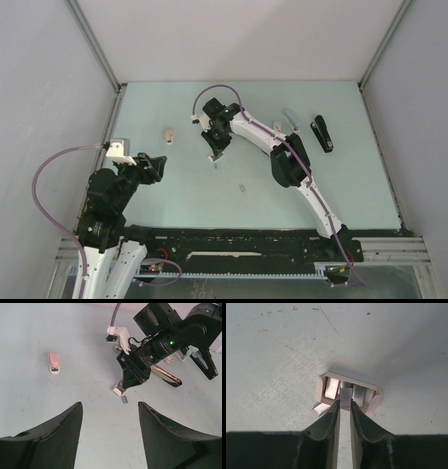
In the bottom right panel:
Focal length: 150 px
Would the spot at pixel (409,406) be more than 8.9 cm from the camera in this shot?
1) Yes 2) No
1) Yes
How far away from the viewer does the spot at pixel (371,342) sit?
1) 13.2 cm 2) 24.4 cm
1) 13.2 cm
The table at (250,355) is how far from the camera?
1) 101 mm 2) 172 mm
2) 172 mm
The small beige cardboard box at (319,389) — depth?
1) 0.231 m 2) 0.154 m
2) 0.154 m
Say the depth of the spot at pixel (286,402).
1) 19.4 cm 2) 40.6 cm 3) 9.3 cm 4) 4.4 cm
1) 19.4 cm
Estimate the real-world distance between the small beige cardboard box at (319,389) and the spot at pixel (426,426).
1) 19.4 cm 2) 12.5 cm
2) 12.5 cm
